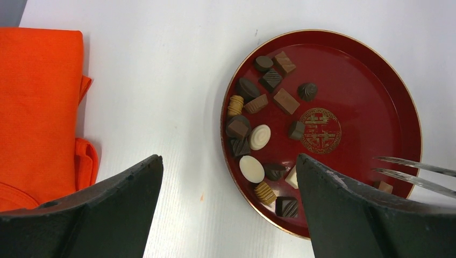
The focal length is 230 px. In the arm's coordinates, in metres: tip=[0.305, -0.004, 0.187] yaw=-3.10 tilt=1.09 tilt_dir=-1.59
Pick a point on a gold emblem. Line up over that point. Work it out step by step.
Gold emblem: pixel (320, 140)
Spot straight below the gripper: (215, 168)
Offset right in the image: about 0.156 m
Offset up in the image: about 0.041 m
Image right, in the arm's axes = (cos(yaw), sin(yaw)) = (cos(-3.10), sin(-3.10)) = (-0.999, -0.042)
Image up, in the arm's axes = (-sin(yaw), cos(yaw)) = (0.042, -0.999)
Move = offset right * image right + offset up * image up = 0.156 * (-0.999, -0.042) + 0.041 * (0.042, -0.999) = (-0.154, -0.048) m
New position = tip + move = (0.305, -0.004) + (-0.154, -0.048) = (0.151, -0.052) m
Length of the move = sqrt((-0.154)^2 + (-0.048)^2) = 0.161 m
Lined up before moving (within 0.02 m)? 0.161 >= 0.02, so no
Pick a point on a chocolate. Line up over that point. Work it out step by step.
Chocolate: pixel (285, 101)
Spot straight below the gripper: (215, 168)
Offset right in the image: about 0.099 m
Offset up in the image: about 0.092 m
Image right, in the arm's axes = (cos(yaw), sin(yaw)) = (cos(-3.10), sin(-3.10)) = (-0.999, -0.042)
Image up, in the arm's axes = (-sin(yaw), cos(yaw)) = (0.042, -0.999)
Move = offset right * image right + offset up * image up = 0.099 * (-0.999, -0.042) + 0.092 * (0.042, -0.999) = (-0.095, -0.096) m
New position = tip + move = (0.305, -0.004) + (-0.095, -0.096) = (0.210, -0.100) m
Length of the move = sqrt((-0.095)^2 + (-0.096)^2) = 0.135 m
Lined up before moving (within 0.02 m)? 0.135 >= 0.02, so no
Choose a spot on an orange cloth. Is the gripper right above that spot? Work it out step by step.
Orange cloth: pixel (48, 160)
Spot straight below the gripper: (215, 168)
Offset right in the image: about -0.201 m
Offset up in the image: about 0.008 m
Image right, in the arm's axes = (cos(yaw), sin(yaw)) = (cos(-3.10), sin(-3.10)) = (-0.999, -0.042)
Image up, in the arm's axes = (-sin(yaw), cos(yaw)) = (0.042, -0.999)
Move = offset right * image right + offset up * image up = -0.201 * (-0.999, -0.042) + 0.008 * (0.042, -0.999) = (0.201, 0.000) m
New position = tip + move = (0.305, -0.004) + (0.201, 0.000) = (0.506, -0.004) m
Length of the move = sqrt(0.201^2 + 0.000^2) = 0.201 m
Lined up (within 0.02 m)? 0.201 >= 0.02, so no
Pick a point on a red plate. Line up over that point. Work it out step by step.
Red plate: pixel (363, 106)
Spot straight below the gripper: (215, 168)
Offset right in the image: about 0.232 m
Offset up in the image: about 0.095 m
Image right, in the arm's axes = (cos(yaw), sin(yaw)) = (cos(-3.10), sin(-3.10)) = (-0.999, -0.042)
Image up, in the arm's axes = (-sin(yaw), cos(yaw)) = (0.042, -0.999)
Move = offset right * image right + offset up * image up = 0.232 * (-0.999, -0.042) + 0.095 * (0.042, -0.999) = (-0.228, -0.105) m
New position = tip + move = (0.305, -0.004) + (-0.228, -0.105) = (0.077, -0.109) m
Length of the move = sqrt((-0.228)^2 + (-0.105)^2) = 0.251 m
Lined up before moving (within 0.02 m)? 0.251 >= 0.02, so no
